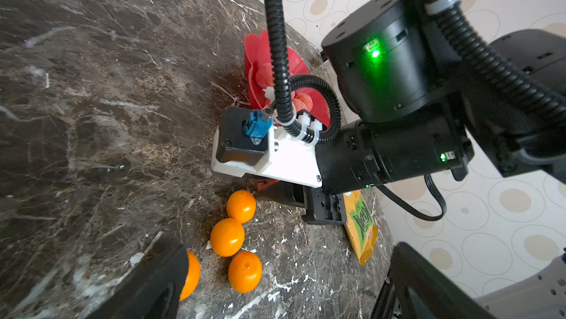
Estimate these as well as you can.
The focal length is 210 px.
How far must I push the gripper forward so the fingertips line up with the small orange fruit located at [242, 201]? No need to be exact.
~11 cm

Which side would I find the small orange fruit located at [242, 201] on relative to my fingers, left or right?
Left

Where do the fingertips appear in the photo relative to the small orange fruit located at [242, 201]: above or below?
Below

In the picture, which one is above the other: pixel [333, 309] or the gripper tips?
The gripper tips

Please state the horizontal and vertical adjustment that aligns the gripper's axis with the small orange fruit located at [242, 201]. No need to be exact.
Left 5 cm; down 7 cm

